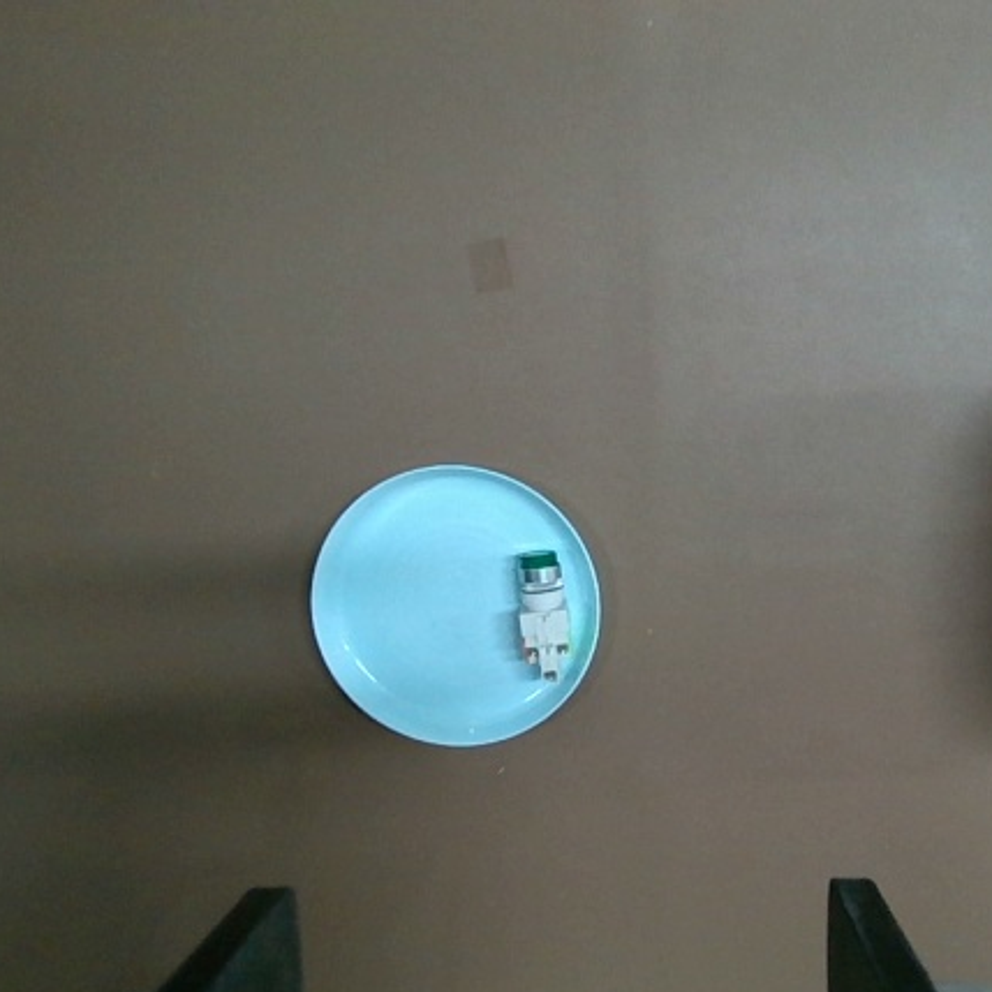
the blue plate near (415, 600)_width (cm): 19
